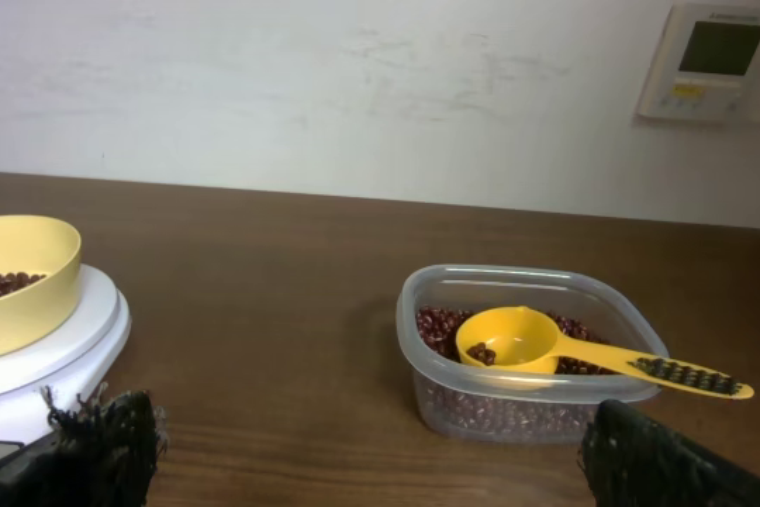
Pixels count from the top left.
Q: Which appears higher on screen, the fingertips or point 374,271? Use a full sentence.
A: Point 374,271 is higher in the picture.
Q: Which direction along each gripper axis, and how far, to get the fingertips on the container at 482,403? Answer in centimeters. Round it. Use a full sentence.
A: Move 6 cm to the right, 12 cm down and 13 cm forward.
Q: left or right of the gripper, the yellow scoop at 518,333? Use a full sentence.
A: With respect to the fingers, the yellow scoop at 518,333 is located on the right.
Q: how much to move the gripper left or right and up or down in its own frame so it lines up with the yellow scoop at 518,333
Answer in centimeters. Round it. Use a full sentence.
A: It's 10 cm to the right and 11 cm down in the gripper's frame.
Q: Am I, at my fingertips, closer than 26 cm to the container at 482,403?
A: yes
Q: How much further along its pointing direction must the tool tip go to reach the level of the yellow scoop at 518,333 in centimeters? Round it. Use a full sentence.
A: The yellow scoop at 518,333 lies ahead of the gripper tips, along the gripper axis, by 19 cm.
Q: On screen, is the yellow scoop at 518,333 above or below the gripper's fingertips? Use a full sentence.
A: In the image, the yellow scoop at 518,333 is above the gripper's fingertips.
